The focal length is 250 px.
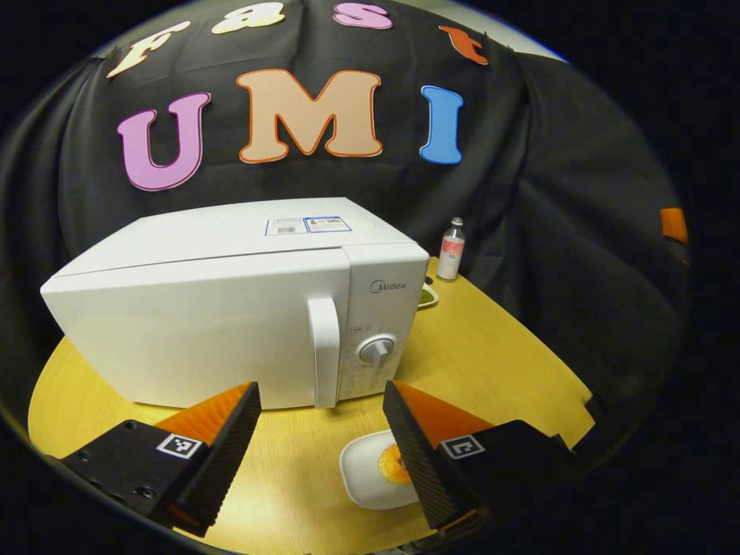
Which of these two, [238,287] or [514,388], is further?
[514,388]

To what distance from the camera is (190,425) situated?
0.07m

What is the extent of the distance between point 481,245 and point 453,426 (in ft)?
2.75

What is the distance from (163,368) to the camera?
17.1 cm

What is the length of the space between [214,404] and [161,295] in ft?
0.36

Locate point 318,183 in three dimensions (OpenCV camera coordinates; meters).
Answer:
(-0.117, -0.261, 0.553)

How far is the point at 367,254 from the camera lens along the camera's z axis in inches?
7.56

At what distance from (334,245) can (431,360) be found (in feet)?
0.98

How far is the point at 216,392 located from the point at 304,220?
0.25 meters

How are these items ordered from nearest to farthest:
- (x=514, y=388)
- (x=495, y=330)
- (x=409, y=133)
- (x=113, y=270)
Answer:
(x=113, y=270)
(x=514, y=388)
(x=495, y=330)
(x=409, y=133)

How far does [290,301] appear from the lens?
0.18m

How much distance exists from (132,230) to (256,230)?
209 mm

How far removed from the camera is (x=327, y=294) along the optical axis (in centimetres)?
18.8

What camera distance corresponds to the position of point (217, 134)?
407mm

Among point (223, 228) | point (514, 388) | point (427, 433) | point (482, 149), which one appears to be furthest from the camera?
point (482, 149)

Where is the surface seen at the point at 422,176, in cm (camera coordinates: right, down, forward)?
(15.5, -31.4, 62.1)

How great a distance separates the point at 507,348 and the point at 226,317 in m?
0.48

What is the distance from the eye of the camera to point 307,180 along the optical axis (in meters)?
0.54

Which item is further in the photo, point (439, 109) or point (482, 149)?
point (482, 149)

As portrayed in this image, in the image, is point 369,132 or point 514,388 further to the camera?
point 369,132

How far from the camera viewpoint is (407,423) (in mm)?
97

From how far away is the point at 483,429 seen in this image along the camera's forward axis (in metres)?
0.08

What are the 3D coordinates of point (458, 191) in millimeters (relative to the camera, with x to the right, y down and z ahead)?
(274, -287, 668)
